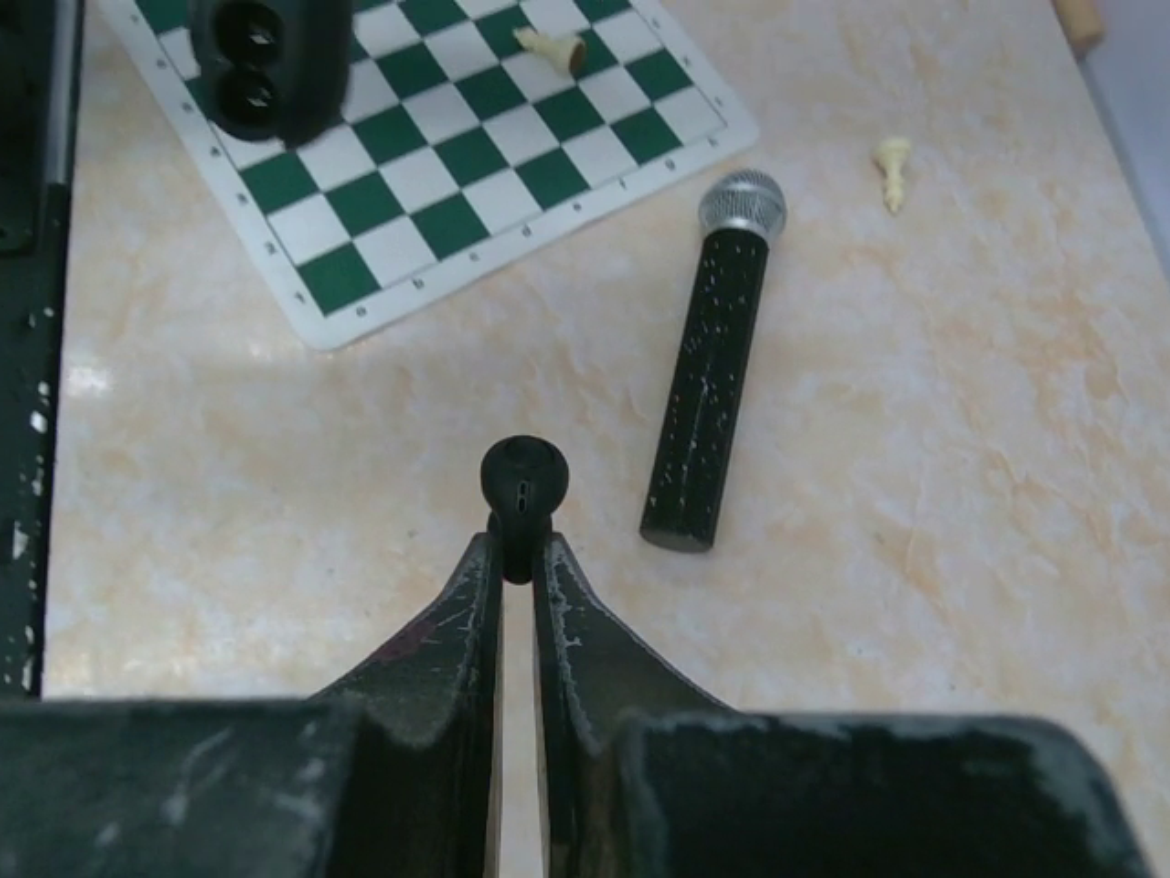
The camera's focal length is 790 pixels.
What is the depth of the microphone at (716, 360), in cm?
42.9
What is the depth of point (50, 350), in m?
0.418
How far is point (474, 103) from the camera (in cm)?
50.5
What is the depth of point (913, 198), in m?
0.532
